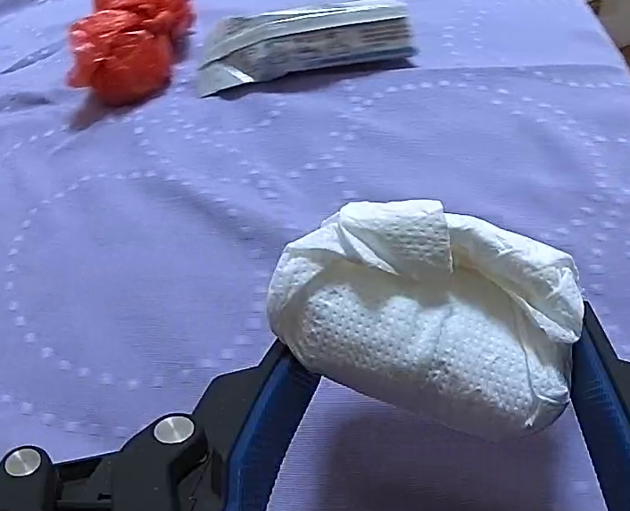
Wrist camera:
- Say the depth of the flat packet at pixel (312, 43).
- 8.7 inches
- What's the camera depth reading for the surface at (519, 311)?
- 3.8 inches
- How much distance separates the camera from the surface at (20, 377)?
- 6.2 inches
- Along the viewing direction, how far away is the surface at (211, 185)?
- 7.8 inches
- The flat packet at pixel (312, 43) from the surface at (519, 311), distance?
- 6.5 inches
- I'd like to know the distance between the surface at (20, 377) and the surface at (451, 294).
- 5.5 inches
